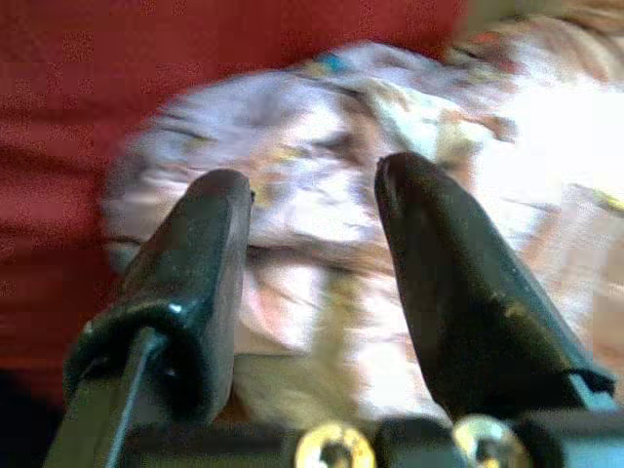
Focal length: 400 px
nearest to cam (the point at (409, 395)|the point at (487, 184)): the point at (409, 395)
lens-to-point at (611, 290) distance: 33.0 centimeters
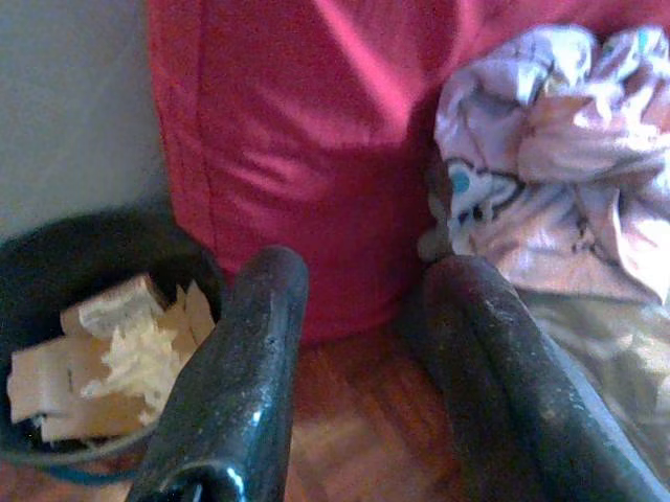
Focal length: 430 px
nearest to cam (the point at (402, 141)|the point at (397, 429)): the point at (402, 141)
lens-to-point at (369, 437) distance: 70.5 centimeters
